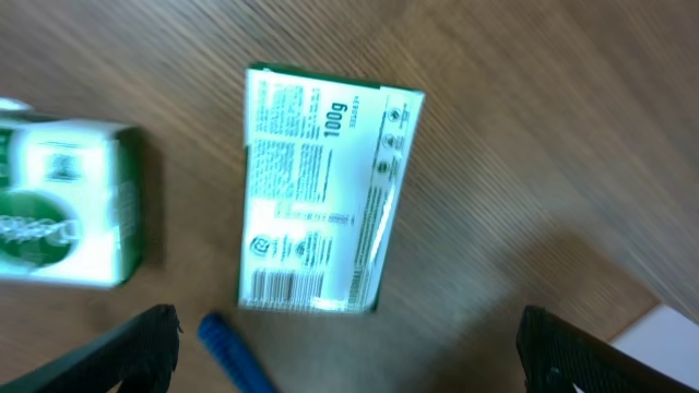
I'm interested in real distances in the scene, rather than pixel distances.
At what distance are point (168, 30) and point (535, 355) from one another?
0.150 m

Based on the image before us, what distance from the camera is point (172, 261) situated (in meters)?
0.152

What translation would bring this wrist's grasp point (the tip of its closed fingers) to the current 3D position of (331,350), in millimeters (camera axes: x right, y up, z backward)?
(-9, -45, -85)

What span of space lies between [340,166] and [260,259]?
0.148 feet

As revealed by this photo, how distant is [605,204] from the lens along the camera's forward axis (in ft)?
0.566

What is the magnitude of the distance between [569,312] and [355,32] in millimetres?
184

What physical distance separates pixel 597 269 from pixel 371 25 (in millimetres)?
169

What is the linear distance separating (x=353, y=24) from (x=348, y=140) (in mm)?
47

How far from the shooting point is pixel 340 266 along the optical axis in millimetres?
132

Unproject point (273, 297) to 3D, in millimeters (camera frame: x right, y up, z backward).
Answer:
(-29, -38, -134)

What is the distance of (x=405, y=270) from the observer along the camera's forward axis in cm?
17.0

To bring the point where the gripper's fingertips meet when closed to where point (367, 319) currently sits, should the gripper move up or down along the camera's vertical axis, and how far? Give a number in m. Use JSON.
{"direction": "down", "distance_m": 0.027}

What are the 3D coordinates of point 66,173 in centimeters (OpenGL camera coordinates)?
(-8.8, 0.8, -10.9)

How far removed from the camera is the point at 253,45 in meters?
0.127

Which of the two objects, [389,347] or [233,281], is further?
[389,347]

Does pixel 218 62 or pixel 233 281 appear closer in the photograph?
pixel 218 62

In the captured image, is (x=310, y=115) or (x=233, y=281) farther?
(x=233, y=281)

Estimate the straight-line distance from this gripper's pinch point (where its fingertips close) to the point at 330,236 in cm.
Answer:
3.9

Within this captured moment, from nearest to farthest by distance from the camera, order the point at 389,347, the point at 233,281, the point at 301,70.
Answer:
the point at 301,70
the point at 233,281
the point at 389,347

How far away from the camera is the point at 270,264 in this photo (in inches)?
5.11

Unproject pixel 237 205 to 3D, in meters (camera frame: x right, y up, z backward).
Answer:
(-0.047, -0.003, -0.147)

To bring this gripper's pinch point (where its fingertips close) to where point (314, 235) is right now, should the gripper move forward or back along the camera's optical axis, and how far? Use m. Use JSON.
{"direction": "forward", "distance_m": 0.032}

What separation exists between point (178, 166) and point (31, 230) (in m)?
0.049

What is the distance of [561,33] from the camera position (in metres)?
0.141

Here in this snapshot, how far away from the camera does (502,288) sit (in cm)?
18.2

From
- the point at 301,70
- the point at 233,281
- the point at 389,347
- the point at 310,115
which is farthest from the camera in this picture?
the point at 389,347

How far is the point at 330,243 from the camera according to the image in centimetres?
12.9
